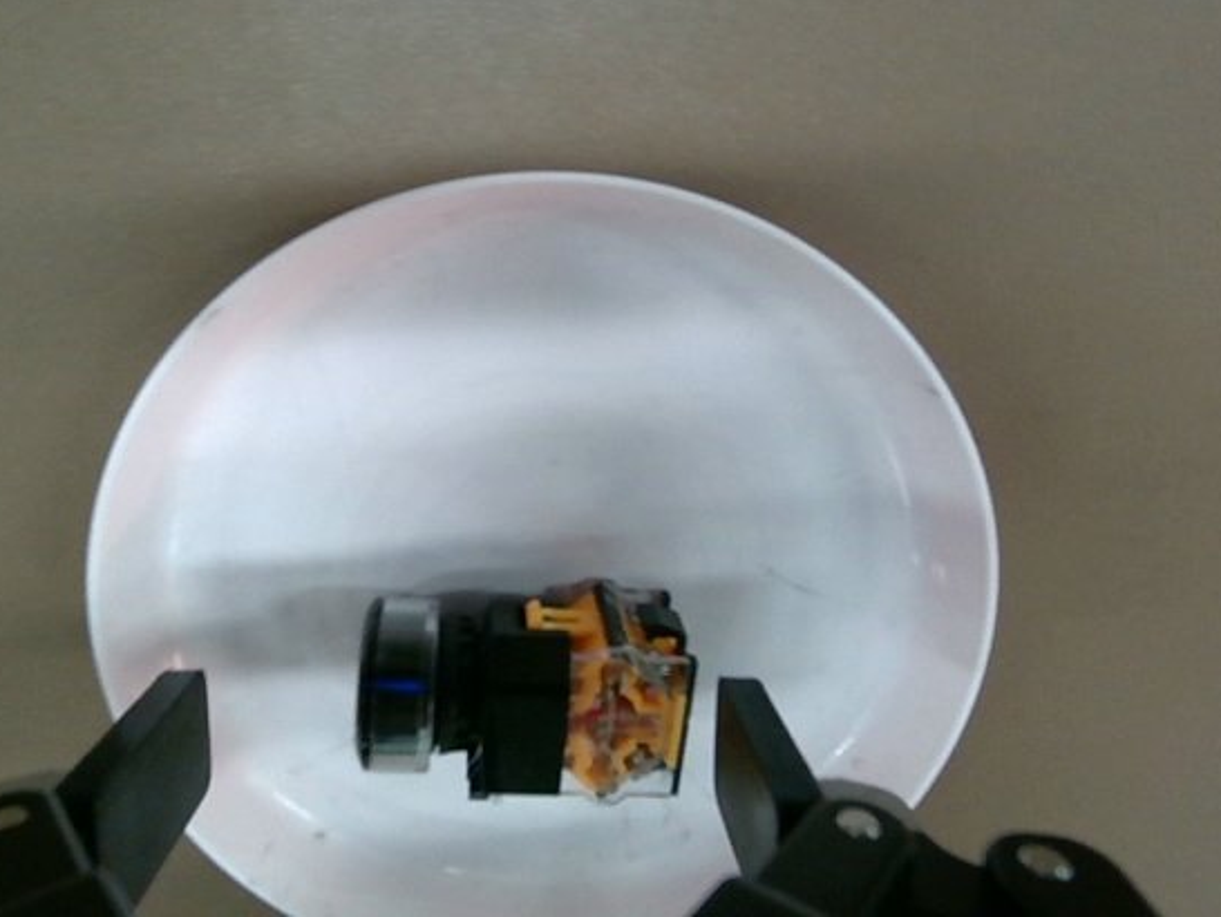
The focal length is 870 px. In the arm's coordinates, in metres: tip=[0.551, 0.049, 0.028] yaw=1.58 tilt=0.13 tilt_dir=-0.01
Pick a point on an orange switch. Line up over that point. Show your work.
Orange switch: at (522, 703)
Going straight down, the gripper lands at: (471, 674)
Error right in the image ≈ 0.010 m
Error up in the image ≈ -0.003 m
Image right, in the arm's axes = (cos(yaw), sin(yaw)) = (cos(1.58), sin(1.58)) = (-0.009, 1.000)
Image up, in the arm's axes = (-sin(yaw), cos(yaw)) = (-1.000, -0.009)
Move = error right · image right + error up · image up = 0.010 · (-0.009, 1.000) + (-0.003) · (-1.000, -0.009) = (0.003, 0.010) m
Goal = tip + move = (0.551, 0.049) + (0.003, 0.010) = (0.554, 0.059) m
Distance to move = √(0.003² + 0.010²) = 0.010 m
Lined up before moving (within 0.02 m)? 0.010 < 0.02, so yes
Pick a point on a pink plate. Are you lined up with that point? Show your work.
Pink plate: at (544, 358)
Going straight down, the gripper lands at: (471, 674)
Error right in the image ≈ 0.015 m
Error up in the image ≈ 0.059 m
Image right, in the arm's axes = (cos(yaw), sin(yaw)) = (cos(1.58), sin(1.58)) = (-0.009, 1.000)
Image up, in the arm's axes = (-sin(yaw), cos(yaw)) = (-1.000, -0.009)
Move = error right · image right + error up · image up = 0.015 · (-0.009, 1.000) + 0.059 · (-1.000, -0.009) = (-0.059, 0.014) m
Goal = tip + move = (0.551, 0.049) + (-0.059, 0.014) = (0.492, 0.063) m
Distance to move = √((-0.059)² + 0.014²) = 0.061 m
Lined up (within 0.02 m)? 0.061 ≥ 0.02, so no
